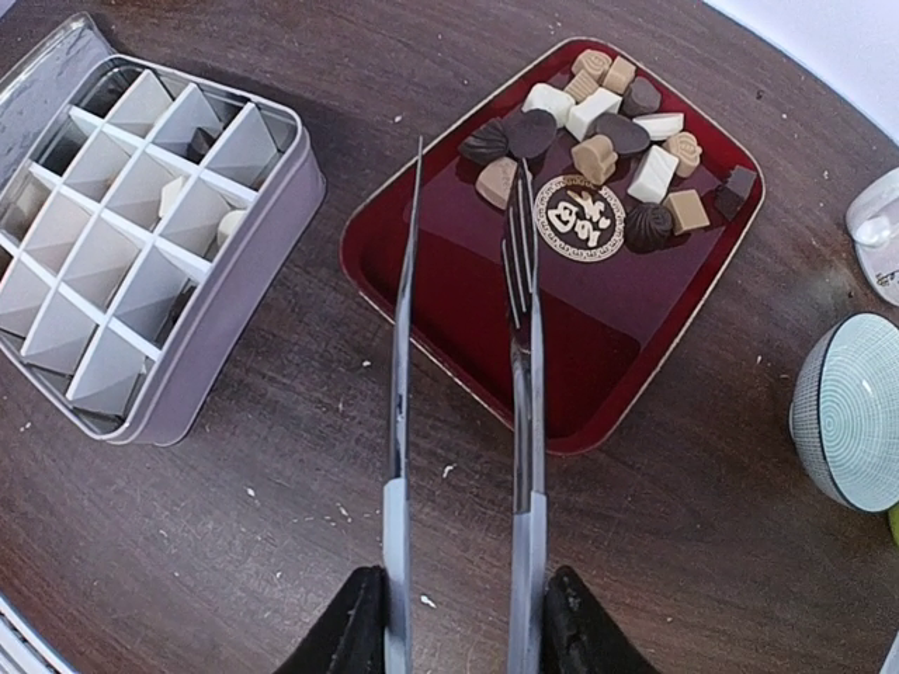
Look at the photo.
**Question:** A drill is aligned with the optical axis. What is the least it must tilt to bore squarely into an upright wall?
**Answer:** 77 deg

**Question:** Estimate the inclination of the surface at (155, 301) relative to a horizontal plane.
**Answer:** 89 deg

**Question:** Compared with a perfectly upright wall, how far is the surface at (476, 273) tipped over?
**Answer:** 89 deg

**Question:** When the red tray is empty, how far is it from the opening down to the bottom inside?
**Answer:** 2 cm

